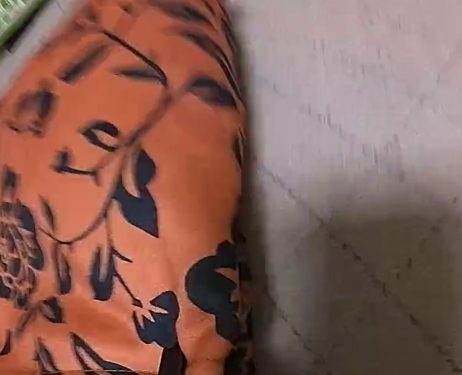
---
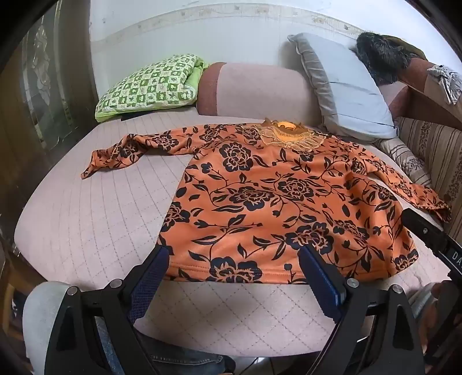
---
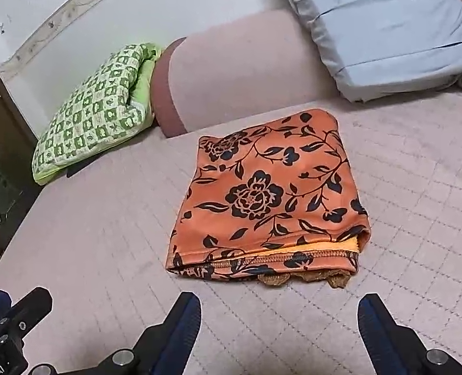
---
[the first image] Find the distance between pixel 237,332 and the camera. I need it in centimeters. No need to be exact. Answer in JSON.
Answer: {"estimate_cm": 12}
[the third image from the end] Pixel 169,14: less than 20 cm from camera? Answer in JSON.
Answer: {"estimate": true}
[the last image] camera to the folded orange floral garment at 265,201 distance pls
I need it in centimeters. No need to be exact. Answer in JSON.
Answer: {"estimate_cm": 38}
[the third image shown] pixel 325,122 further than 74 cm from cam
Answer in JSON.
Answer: {"estimate": false}
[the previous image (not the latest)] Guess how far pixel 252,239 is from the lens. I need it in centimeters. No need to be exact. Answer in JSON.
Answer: {"estimate_cm": 23}
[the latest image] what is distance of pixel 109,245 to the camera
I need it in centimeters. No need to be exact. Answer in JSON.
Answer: {"estimate_cm": 52}
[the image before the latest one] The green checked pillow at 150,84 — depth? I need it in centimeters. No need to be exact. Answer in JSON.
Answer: {"estimate_cm": 56}
